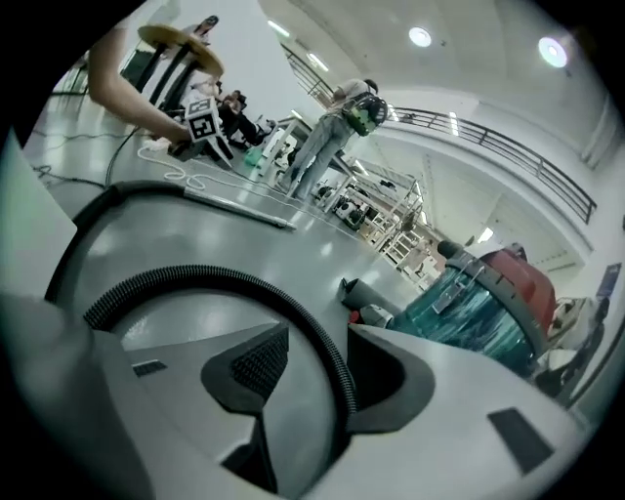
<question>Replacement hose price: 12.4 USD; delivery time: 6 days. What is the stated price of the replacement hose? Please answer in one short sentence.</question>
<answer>The replacement hose is priced at 12.4 USD.</answer>
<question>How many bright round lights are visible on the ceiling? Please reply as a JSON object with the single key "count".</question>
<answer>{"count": 2}</answer>
<question>What's the distance between the spot at pixel (314,385) and the hose at (195,279)? Report lengths in millimeters.</question>
<answer>283</answer>
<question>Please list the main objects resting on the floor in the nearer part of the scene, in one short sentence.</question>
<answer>A black ribbed hose, a shiny metal tube and a translucent teal canister with a red top are on the floor.</answer>
<question>In this picture, how far from the camera is the hose at (195,279)? Report lengths in millimeters.</question>
<answer>215</answer>
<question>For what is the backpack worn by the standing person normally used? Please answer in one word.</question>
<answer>Carrying</answer>
